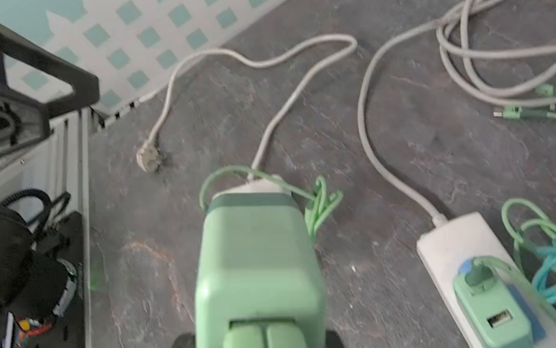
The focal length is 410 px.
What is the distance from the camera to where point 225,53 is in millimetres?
565

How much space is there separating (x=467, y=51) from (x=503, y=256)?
0.194 metres

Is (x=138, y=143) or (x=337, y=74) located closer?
(x=337, y=74)

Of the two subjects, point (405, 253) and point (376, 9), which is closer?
point (405, 253)

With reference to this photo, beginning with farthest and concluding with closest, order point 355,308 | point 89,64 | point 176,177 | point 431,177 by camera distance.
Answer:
point 89,64 > point 176,177 > point 431,177 > point 355,308

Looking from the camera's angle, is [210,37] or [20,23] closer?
[20,23]

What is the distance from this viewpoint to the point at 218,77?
0.561 m

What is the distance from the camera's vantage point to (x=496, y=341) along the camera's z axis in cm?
23.4

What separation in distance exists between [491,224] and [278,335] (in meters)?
0.307

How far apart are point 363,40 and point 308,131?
129mm

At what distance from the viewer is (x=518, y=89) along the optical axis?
1.148 ft

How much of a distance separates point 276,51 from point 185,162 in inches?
7.26

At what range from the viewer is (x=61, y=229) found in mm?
529

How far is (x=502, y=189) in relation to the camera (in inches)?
13.41

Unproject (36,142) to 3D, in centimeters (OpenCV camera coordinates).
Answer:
(-11.0, -1.4, 17.7)

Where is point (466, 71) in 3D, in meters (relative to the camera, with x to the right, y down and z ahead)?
(0.184, -0.095, 0.397)

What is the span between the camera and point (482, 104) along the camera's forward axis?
1.248 feet

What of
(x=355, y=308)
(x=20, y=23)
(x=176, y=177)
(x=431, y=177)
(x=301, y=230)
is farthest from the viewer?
(x=20, y=23)

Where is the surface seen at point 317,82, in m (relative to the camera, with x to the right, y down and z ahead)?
(0.046, -0.104, 0.478)

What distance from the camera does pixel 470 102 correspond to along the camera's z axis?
38.7 centimetres

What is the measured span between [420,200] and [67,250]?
42.2 centimetres

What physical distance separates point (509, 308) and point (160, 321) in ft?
1.020

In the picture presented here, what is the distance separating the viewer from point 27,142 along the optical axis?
0.577 ft
